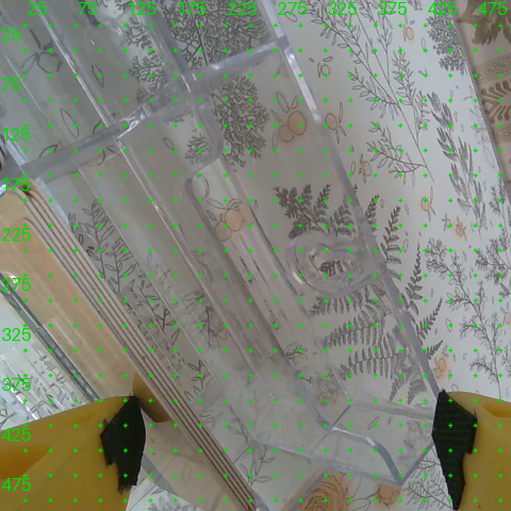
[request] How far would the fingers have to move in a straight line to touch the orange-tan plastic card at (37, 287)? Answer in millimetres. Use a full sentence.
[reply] The distance separating the orange-tan plastic card at (37, 287) from the fingertips is 60 mm.
